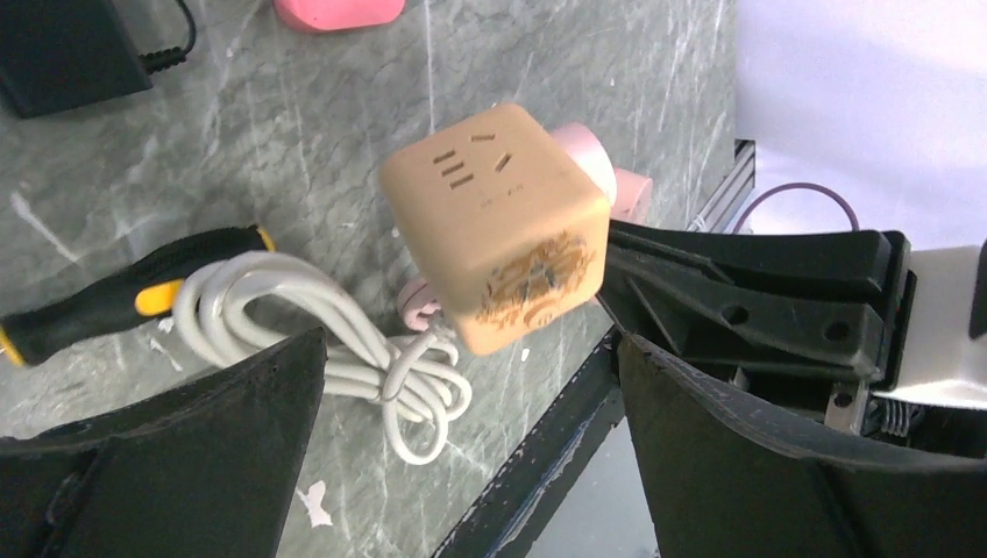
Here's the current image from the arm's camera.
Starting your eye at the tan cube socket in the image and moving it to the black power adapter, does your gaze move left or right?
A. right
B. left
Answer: B. left
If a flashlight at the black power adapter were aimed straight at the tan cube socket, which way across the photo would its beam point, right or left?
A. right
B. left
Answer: A. right
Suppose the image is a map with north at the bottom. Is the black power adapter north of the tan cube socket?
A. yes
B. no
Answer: B. no
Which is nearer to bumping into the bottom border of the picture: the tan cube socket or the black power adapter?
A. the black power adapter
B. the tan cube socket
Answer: B. the tan cube socket
